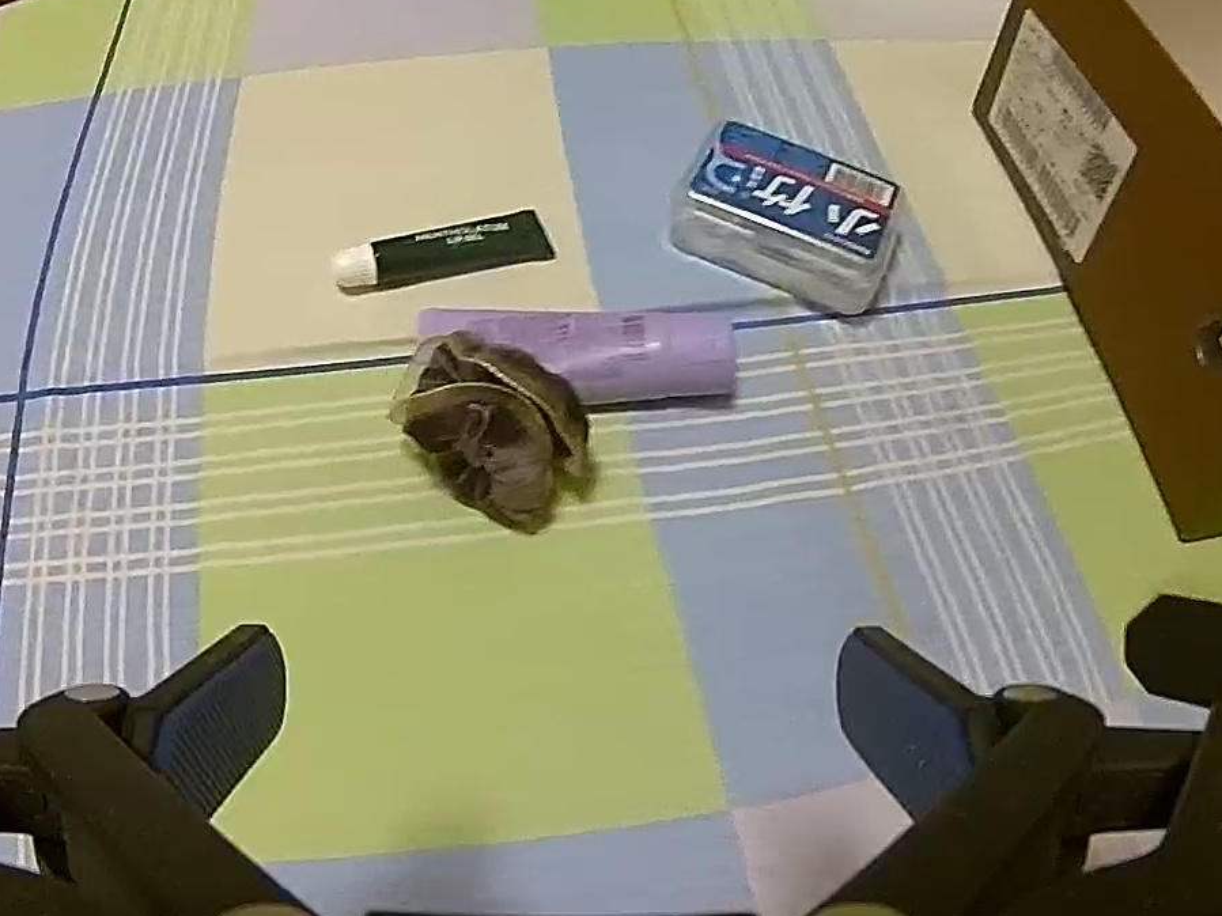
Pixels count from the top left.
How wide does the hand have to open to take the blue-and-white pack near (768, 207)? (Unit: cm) 7.8 cm or so.
